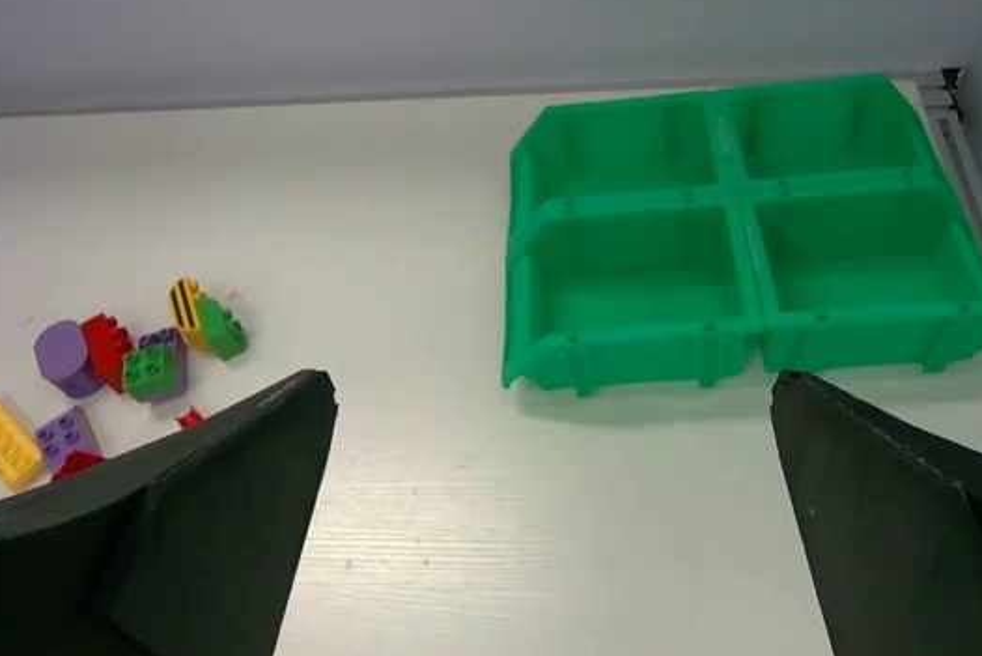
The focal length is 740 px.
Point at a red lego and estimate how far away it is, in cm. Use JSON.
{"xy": [109, 341], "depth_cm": 58.4}
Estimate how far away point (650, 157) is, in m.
0.652
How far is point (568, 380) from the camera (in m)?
0.520
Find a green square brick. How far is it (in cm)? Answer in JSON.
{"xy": [150, 369], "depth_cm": 55.6}
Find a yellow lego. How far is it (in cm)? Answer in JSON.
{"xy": [183, 296], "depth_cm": 60.3}
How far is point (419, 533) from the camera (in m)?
0.491
